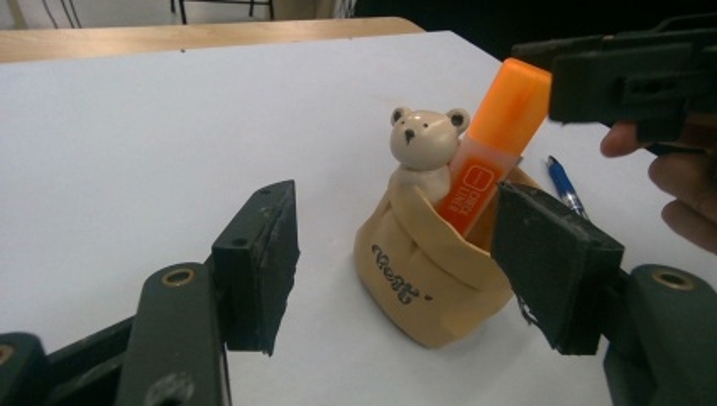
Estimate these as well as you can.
Q: For this image, determine the depth of the spot at pixel (420, 149). (Unit: inches) Use a full sentence.
A: Looking through the camera, the spot at pixel (420, 149) is about 6 inches away.
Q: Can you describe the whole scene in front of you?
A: I see a white tabletop with a tan, sack-shaped holder on it, which has a small cream bear figure and an orange highlighter in it. The dark jaws of my gripper are open on either side, and a blue pen lies on the table behind the holder. At the right, part of a person's hand is visible near a dark piece of equipment.
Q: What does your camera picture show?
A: It shows my open gripper facing a tan pouch-like holder with a bear figure and an orange highlighter on a white table.
Q: Compute the depth difference, the blue pen at (562, 185) minus the holder at (423, 279). (Unit: inches) Use a full sentence.
A: Along the optical axis, the blue pen at (562, 185) is offset behind the holder at (423, 279) by 6 inches.
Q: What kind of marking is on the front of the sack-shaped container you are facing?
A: It has dark, cursive-style lettering on it.
